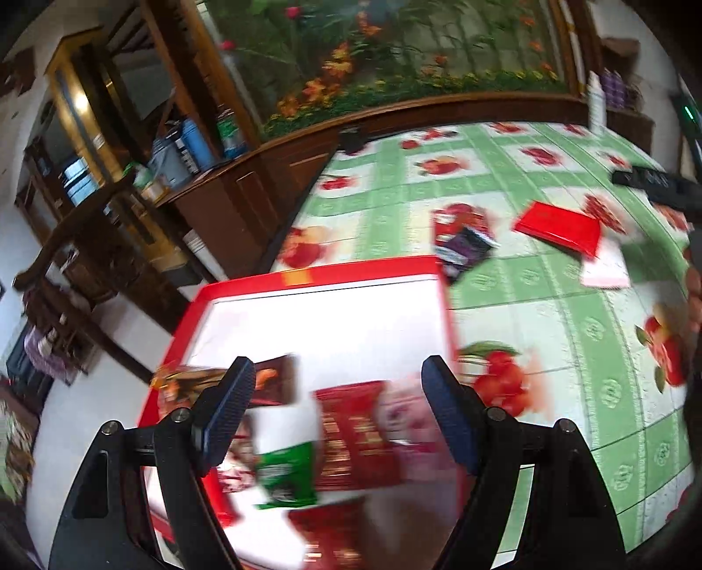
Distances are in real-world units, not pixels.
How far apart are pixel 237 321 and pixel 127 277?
42.3 cm

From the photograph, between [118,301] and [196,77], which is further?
[118,301]

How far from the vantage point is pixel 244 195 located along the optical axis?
53.79 inches

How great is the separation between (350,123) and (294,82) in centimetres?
37.1

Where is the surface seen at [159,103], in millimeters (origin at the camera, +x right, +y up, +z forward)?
(-1441, 1496, 1447)

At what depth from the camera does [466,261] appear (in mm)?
228

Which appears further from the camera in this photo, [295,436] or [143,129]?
[143,129]

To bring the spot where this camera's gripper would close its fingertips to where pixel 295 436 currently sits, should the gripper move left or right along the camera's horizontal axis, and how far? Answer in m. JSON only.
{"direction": "left", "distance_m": 0.030}

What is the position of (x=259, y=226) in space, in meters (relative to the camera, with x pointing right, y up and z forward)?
(-0.451, 0.355, 1.502)

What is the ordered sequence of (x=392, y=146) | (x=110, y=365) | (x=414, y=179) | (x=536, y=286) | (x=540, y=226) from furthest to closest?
(x=110, y=365), (x=392, y=146), (x=414, y=179), (x=540, y=226), (x=536, y=286)

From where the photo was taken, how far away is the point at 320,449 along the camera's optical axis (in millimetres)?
149

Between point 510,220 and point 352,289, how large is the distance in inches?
8.07

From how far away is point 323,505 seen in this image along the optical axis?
12.9 centimetres

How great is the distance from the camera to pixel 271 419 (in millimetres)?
186

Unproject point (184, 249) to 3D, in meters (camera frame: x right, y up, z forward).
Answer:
(-0.425, 0.107, 0.665)

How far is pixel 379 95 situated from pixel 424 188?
3.438 ft

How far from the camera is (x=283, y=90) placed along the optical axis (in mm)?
1094

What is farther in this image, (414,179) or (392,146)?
(392,146)

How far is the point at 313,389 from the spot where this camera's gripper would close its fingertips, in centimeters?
8.1

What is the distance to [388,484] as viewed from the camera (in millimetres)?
125

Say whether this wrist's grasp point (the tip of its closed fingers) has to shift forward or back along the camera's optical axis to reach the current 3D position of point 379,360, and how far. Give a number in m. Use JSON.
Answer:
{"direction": "forward", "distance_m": 0.068}

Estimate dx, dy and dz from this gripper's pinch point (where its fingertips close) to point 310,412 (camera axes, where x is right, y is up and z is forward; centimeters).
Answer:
(-2.0, -5.6, 5.1)

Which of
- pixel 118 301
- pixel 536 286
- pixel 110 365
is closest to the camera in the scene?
pixel 536 286

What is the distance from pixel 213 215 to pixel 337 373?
1.507 meters

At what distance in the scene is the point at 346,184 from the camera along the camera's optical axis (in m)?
0.468

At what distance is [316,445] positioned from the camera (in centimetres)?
15.4

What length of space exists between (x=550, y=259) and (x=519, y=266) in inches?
1.56
